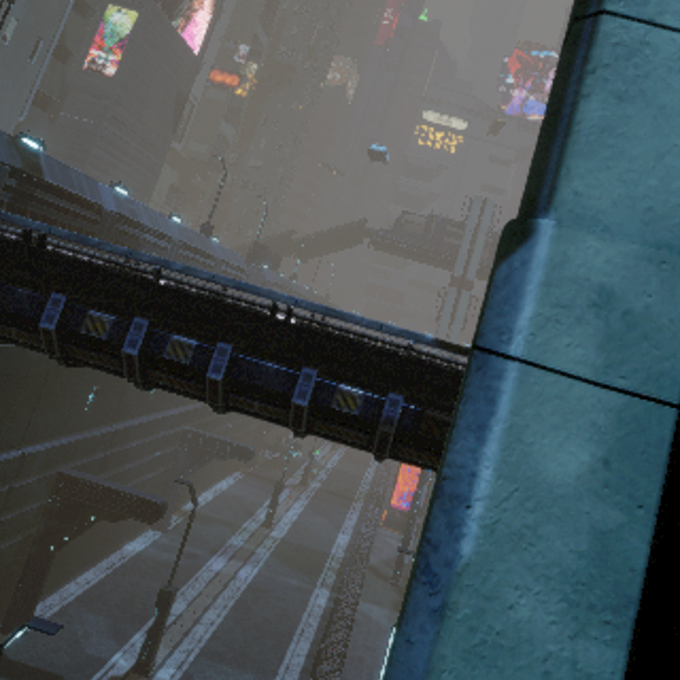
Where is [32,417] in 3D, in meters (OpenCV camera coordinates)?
(-8.84, 1.97, 22.02)

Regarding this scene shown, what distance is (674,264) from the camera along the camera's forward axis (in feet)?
9.60

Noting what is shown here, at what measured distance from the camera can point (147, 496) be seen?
2432 centimetres

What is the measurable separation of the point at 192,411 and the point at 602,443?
34.8 metres

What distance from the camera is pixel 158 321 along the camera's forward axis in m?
11.1

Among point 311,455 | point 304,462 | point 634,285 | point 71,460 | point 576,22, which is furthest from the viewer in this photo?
point 304,462

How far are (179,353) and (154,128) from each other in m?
39.2

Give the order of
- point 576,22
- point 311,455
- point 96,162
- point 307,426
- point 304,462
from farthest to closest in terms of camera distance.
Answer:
point 304,462
point 311,455
point 96,162
point 307,426
point 576,22

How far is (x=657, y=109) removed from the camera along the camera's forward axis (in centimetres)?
298

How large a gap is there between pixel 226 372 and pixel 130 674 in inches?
669

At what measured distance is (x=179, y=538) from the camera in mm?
36528

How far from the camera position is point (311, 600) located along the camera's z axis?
33.4 m

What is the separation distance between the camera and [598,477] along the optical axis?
9.76 feet

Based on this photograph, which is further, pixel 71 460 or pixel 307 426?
pixel 71 460

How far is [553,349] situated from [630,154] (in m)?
1.01

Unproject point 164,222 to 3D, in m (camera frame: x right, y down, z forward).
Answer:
(-6.79, -4.88, 27.45)

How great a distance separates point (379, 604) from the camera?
1379 inches

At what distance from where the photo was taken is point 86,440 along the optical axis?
25.7 meters

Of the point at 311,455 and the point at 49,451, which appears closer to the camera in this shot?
the point at 49,451

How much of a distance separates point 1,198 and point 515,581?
17.1 m

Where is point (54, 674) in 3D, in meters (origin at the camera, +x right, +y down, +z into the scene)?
(-8.06, 9.32, 23.21)

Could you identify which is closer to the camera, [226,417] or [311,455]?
[226,417]

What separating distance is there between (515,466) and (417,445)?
7.99 m
